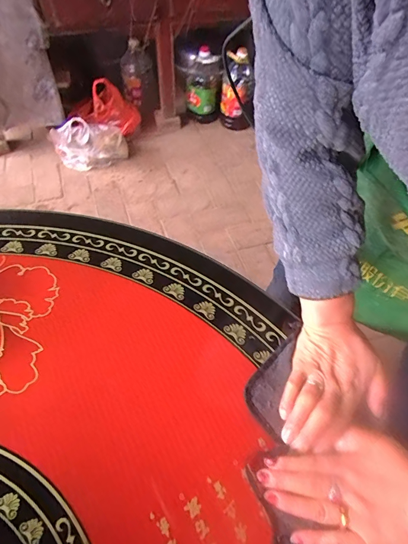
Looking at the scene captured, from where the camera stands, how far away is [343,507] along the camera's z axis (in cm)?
33.1

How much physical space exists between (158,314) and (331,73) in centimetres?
34.5

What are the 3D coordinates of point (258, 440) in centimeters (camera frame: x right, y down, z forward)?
(6.0, 18.6, 38.5)

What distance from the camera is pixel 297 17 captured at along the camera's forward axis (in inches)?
8.56

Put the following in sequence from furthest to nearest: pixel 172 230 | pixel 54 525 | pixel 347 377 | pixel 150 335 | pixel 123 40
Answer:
pixel 123 40
pixel 172 230
pixel 150 335
pixel 347 377
pixel 54 525

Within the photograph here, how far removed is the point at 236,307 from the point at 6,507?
1.096 feet

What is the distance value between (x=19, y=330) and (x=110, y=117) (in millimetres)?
1376

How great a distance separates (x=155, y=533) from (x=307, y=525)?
0.147 meters

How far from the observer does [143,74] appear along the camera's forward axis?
165.3 cm

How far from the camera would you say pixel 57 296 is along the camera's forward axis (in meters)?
0.485

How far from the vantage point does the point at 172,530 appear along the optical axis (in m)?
0.341

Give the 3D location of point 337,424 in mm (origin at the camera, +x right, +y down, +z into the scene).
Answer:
(144, 165, 377)

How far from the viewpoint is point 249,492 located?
360 mm

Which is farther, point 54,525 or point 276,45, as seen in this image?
point 54,525

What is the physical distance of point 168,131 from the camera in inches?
68.53

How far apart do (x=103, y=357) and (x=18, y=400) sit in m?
0.103

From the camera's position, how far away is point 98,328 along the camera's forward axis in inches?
18.28

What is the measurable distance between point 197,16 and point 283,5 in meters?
1.434

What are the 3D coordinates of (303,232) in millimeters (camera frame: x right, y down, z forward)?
(98, -39, 343)

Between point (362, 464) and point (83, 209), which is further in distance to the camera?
point (83, 209)

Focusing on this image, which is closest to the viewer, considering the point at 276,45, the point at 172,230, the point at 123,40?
the point at 276,45

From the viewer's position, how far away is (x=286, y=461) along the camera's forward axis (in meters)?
0.358

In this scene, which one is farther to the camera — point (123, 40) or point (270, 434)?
point (123, 40)
